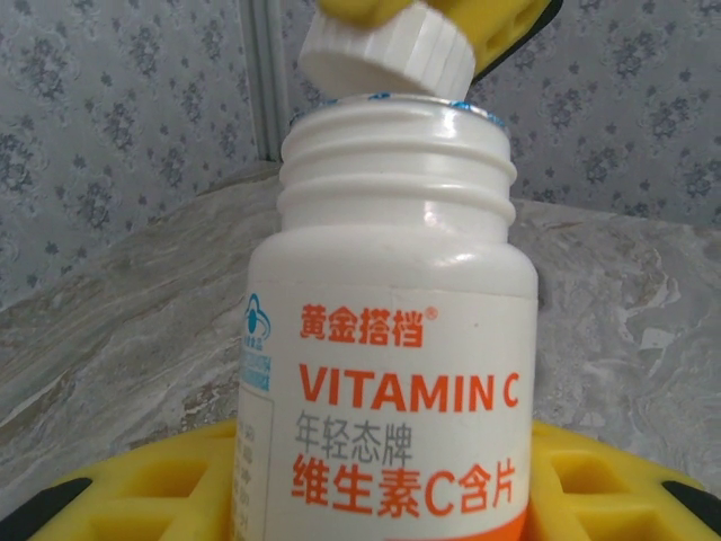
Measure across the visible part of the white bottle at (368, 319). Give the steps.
Actual size ≈ 4.0 cm
Endpoints: (246, 314), (535, 327)
Apparent size = √((535 - 246)² + (327 - 314)²) = 289 px
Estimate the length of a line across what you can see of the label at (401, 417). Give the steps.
Actual size ≈ 4.0 cm
Endpoints: (239, 410), (531, 423)
Apparent size = √((531 - 239)² + (423 - 410)²) = 292 px
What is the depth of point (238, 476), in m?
0.059
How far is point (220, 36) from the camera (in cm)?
57.2
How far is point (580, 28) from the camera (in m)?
0.493
